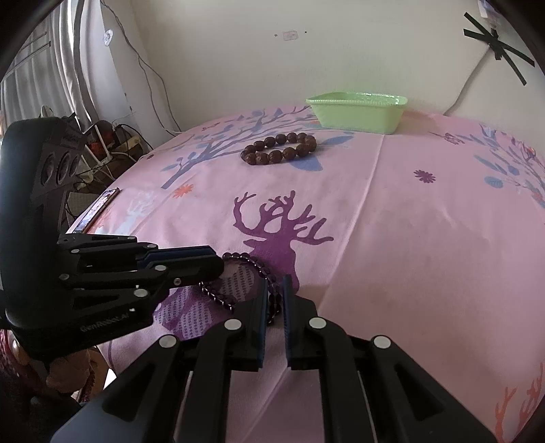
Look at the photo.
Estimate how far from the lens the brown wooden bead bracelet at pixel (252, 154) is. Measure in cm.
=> 26.0 cm
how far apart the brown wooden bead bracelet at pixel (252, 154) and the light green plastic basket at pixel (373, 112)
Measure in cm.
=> 19.2 cm
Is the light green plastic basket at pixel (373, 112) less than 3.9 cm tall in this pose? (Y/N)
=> N
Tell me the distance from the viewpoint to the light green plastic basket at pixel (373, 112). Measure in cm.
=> 24.9 cm
